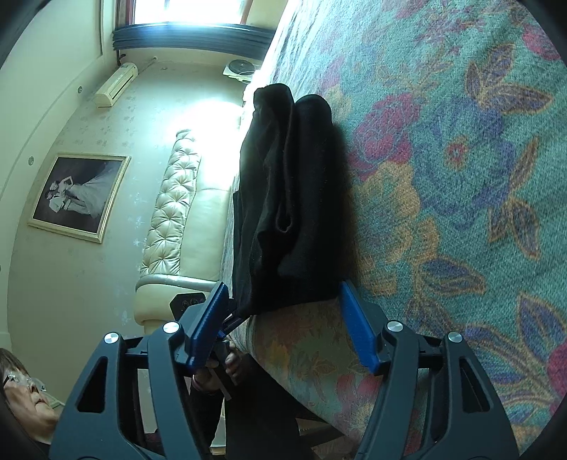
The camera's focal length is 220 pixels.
### Pixel (202, 177) to the pants near (291, 198), how far? In centimetres, please.
153.9

### What depth would a depth sensor at the camera report for pixel (303, 170)? In centimetres, please.
14.3

### Please compute the straight-line distance between pixel (207, 240) and pixel (403, 246). In centimetres, please.
135.3

### Which is farther away in this picture, pixel (163, 107) or the pants near (291, 198)?
pixel (163, 107)

### Which sits in front relative to the camera, pixel (207, 240) or pixel (403, 246)?
pixel (403, 246)

